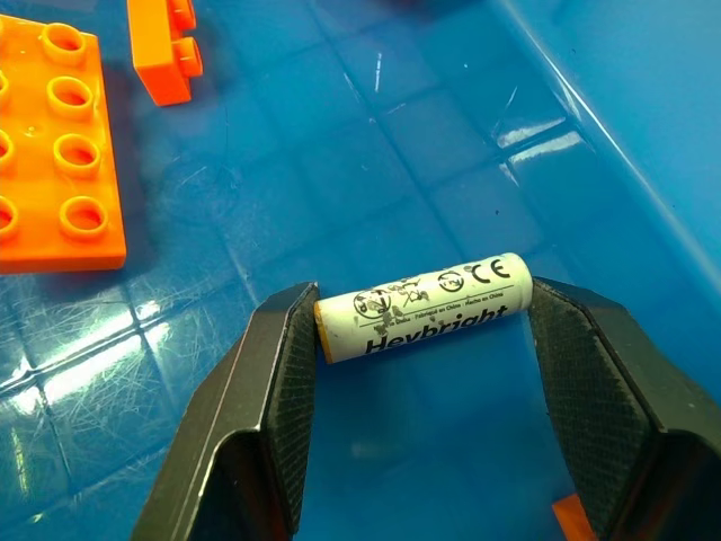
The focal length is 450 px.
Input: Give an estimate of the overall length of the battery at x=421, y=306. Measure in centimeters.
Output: 4.9 cm
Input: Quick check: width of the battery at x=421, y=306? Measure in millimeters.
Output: 14 mm
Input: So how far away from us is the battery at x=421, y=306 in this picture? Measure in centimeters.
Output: 9.7 cm
